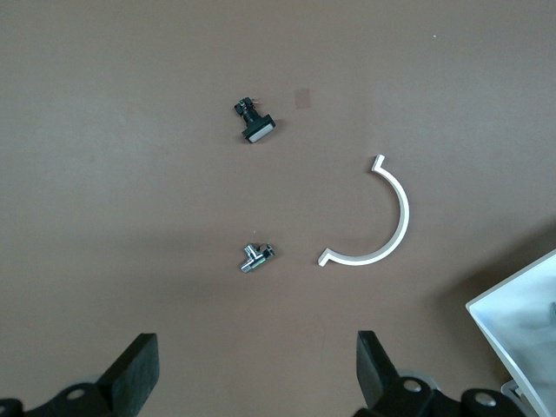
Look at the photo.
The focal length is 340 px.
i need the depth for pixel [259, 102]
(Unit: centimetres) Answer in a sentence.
It's roughly 52.9 cm from the lens.
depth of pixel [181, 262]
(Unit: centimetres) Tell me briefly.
Maybe 57.0 cm.
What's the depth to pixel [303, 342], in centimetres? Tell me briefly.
56.8 cm.
